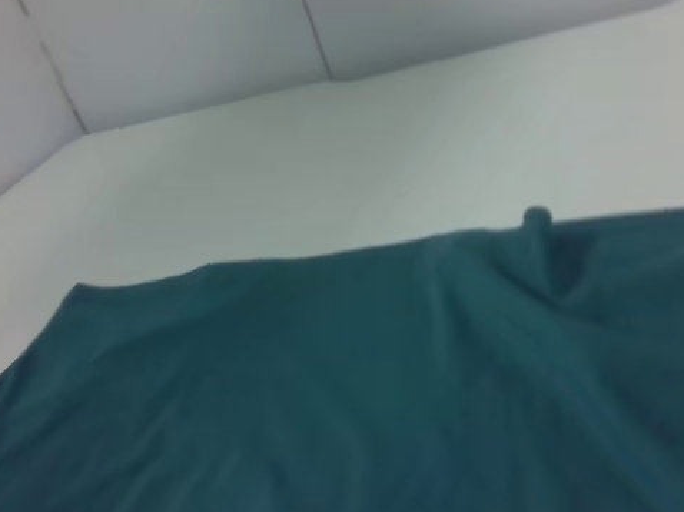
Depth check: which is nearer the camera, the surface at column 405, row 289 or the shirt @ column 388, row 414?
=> shirt @ column 388, row 414
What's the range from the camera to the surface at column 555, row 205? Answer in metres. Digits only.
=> 0.565
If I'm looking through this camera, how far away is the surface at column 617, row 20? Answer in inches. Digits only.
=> 32.4
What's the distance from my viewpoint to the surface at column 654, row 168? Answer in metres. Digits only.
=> 0.564
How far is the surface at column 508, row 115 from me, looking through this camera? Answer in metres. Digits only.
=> 0.719
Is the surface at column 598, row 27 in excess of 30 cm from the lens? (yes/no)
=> Yes
